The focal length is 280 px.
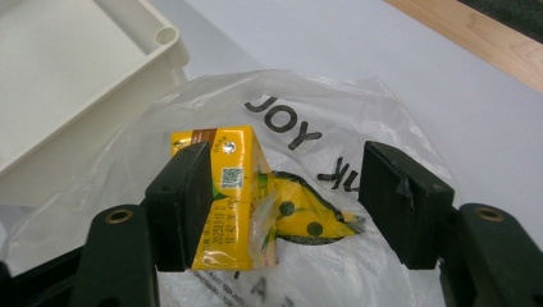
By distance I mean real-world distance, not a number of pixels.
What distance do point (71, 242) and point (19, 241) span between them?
0.091 feet

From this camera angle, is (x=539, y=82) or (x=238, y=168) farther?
(x=539, y=82)

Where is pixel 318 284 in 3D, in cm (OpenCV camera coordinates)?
(3.4, 9.5, 20.0)

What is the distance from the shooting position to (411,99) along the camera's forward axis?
24.7 centimetres

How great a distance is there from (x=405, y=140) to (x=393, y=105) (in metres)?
0.02

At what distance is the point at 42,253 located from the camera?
0.18 metres

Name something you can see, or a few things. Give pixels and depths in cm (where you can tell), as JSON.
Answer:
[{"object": "yellow juice carton", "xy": [228, 197], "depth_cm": 12.1}, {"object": "clear plastic bag", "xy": [357, 128]}]

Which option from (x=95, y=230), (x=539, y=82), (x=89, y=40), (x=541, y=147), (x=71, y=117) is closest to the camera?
(x=95, y=230)

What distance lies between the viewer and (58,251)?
0.611ft

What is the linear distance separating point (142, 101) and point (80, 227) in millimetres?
99

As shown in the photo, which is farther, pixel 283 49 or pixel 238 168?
pixel 283 49

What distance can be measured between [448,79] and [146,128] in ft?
0.84

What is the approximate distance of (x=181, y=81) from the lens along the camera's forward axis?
0.24 metres

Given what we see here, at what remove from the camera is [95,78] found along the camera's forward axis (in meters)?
0.29

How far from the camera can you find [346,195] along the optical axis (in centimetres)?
21.9

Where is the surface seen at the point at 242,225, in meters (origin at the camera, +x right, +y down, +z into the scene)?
(-0.012, 0.030, 0.116)

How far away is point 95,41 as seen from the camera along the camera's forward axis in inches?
12.15

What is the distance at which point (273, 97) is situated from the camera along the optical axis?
0.25 m
